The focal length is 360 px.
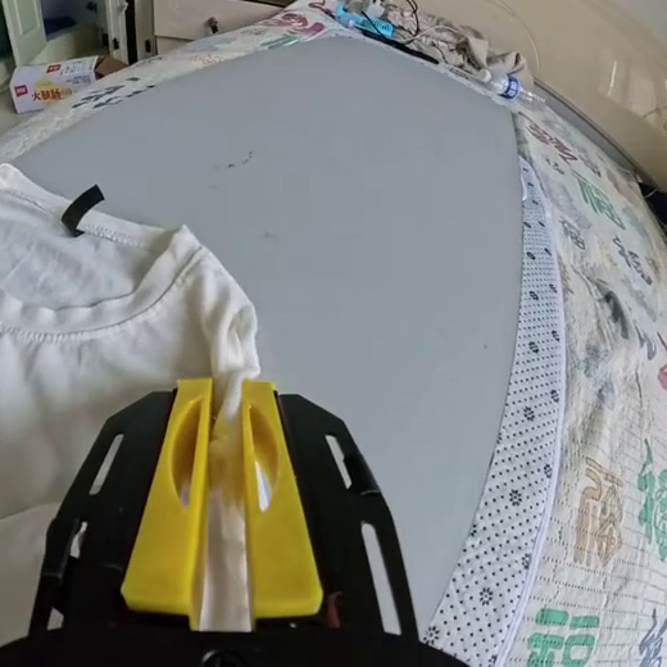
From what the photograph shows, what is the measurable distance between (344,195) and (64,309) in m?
0.278

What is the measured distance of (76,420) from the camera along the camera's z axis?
0.161 m

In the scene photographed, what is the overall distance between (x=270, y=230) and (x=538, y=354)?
27.3cm

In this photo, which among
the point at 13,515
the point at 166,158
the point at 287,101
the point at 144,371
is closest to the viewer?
the point at 13,515

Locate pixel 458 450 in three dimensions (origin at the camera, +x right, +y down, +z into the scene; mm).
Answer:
(91, 78, 246)

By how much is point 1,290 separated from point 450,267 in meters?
0.382

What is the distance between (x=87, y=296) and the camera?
20.7 centimetres

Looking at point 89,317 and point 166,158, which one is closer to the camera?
point 89,317

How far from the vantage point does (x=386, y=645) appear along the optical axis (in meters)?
0.044

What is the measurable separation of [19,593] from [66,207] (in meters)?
0.292

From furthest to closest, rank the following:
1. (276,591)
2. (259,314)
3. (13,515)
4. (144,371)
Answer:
(259,314) → (144,371) → (13,515) → (276,591)

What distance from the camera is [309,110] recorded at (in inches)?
18.49

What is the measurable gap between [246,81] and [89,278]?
0.457m

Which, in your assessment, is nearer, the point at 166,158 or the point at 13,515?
the point at 13,515

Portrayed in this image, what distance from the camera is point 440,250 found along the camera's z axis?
0.361m

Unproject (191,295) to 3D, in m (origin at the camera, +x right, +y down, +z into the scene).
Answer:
(-0.089, -0.026, 0.220)

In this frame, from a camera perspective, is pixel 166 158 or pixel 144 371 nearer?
pixel 144 371

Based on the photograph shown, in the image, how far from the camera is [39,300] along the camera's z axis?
192mm

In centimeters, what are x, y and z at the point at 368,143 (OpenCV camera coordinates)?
(5.7, -24.6, 45.3)

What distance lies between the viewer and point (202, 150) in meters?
0.347

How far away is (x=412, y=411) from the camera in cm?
24.8

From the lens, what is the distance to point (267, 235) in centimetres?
29.5

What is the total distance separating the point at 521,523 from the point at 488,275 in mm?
234
